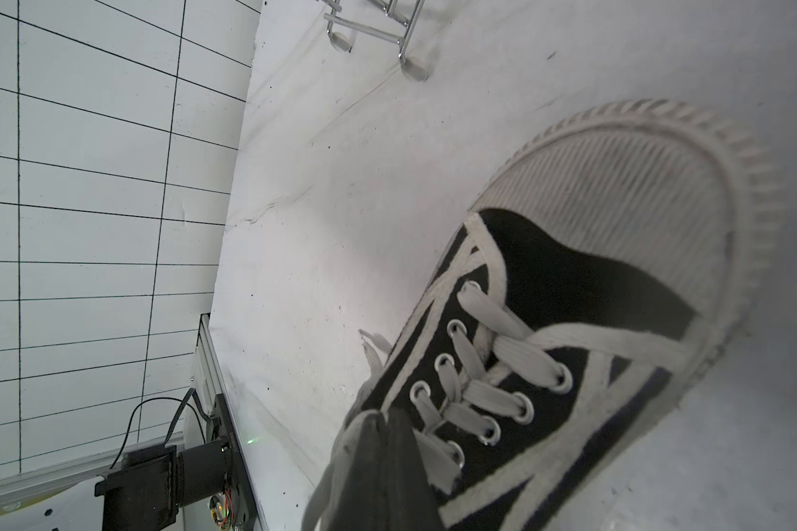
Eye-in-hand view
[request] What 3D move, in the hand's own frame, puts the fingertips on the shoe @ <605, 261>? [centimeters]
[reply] right: 7, up: 4, forward: 2
